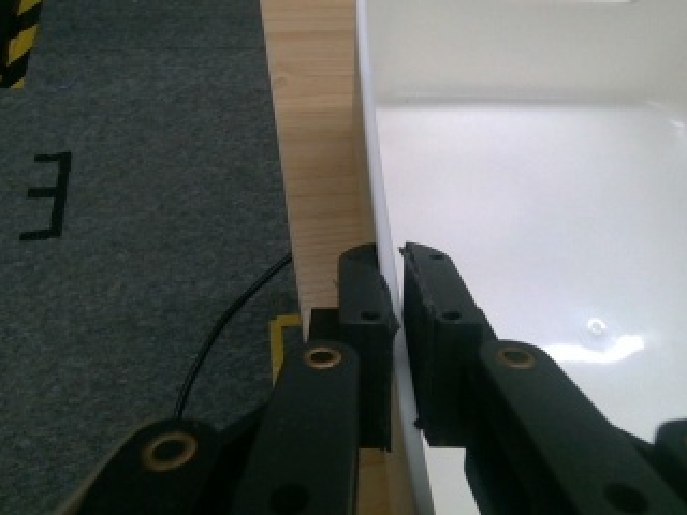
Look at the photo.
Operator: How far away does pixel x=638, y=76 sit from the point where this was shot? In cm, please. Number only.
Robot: 23
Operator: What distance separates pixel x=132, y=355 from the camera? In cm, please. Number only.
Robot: 78
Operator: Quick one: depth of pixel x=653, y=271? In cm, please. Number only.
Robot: 20
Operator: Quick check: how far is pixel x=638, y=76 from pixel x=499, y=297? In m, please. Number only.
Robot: 0.14
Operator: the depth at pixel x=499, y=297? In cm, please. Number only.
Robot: 19
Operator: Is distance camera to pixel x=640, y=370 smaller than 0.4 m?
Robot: Yes.
